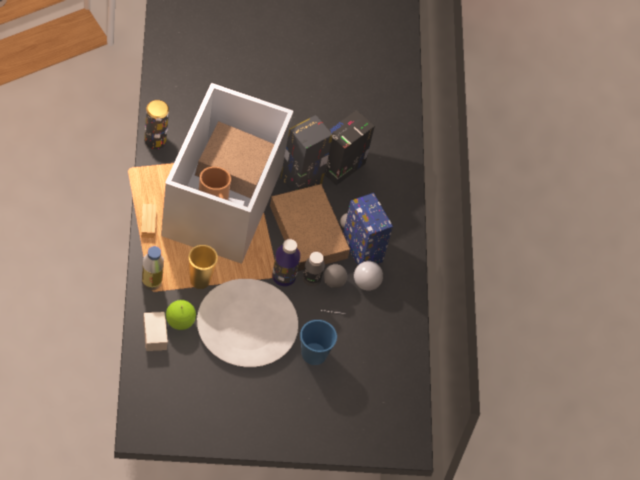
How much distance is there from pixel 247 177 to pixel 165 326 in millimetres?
404

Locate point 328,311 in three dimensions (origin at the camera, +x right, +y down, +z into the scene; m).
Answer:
(0.019, 0.164, 4.276)

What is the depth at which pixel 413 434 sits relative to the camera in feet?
13.569

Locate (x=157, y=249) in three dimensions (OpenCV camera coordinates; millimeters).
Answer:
(-362, 21, 4161)

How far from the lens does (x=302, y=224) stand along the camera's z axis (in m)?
4.348

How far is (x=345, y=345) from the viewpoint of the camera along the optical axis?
4236 millimetres

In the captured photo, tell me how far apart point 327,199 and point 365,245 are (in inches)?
7.46

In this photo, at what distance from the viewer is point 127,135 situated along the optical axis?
18.419 ft

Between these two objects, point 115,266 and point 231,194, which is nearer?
point 231,194

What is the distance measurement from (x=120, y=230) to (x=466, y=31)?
135.0cm

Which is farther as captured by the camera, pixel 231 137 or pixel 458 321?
pixel 231 137

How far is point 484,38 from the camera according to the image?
5.982 m

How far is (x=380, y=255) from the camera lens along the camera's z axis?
4.332 metres

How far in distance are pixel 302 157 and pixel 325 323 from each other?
0.404 m

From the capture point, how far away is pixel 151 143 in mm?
4439

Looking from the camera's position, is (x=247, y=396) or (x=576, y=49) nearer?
(x=247, y=396)

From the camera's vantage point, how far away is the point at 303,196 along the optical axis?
172.86 inches
